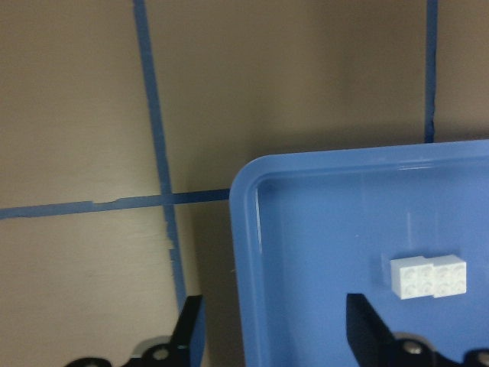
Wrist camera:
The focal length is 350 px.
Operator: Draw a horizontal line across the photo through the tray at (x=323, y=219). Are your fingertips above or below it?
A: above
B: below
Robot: B
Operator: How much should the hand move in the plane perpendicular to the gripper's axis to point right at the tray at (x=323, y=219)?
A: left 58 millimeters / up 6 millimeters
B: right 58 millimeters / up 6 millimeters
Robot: B
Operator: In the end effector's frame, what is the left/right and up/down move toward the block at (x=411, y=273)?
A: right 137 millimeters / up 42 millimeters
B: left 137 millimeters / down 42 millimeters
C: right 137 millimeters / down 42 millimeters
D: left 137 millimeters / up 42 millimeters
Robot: C
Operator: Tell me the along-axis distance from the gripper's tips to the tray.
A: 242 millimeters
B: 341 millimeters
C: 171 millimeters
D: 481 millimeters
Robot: C
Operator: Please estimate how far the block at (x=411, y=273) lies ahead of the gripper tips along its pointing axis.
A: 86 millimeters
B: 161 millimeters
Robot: B
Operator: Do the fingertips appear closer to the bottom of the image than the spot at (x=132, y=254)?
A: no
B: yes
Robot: B
